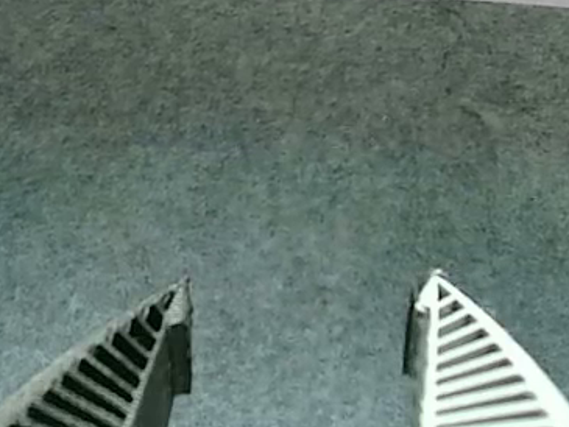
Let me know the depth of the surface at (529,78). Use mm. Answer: 390 millimetres.
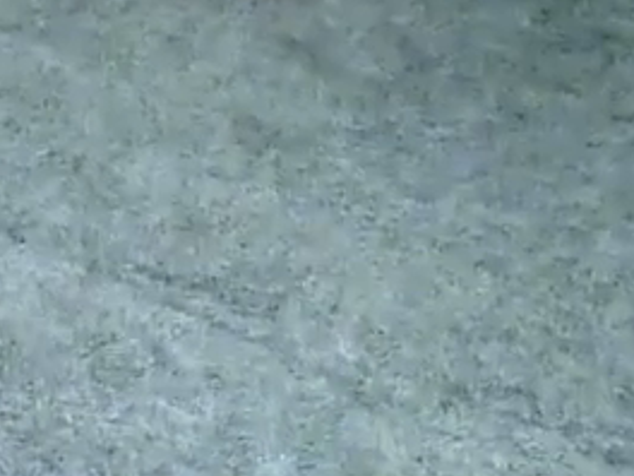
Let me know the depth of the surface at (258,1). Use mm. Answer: 290 millimetres.
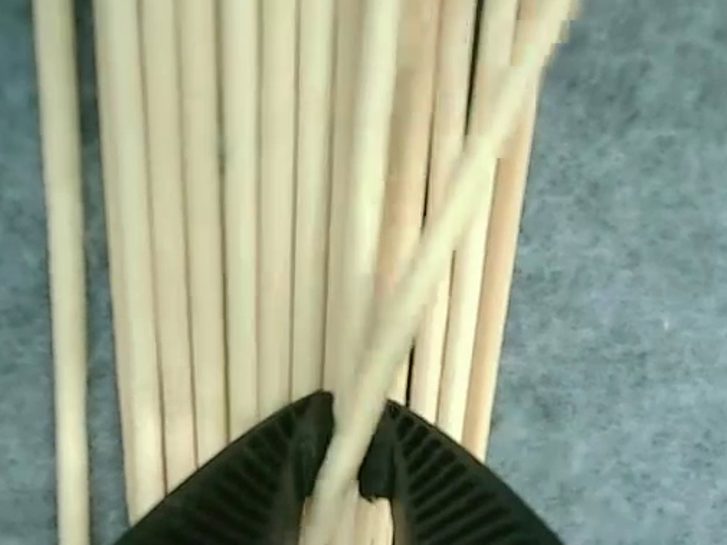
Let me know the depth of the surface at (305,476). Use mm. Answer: 112 millimetres.
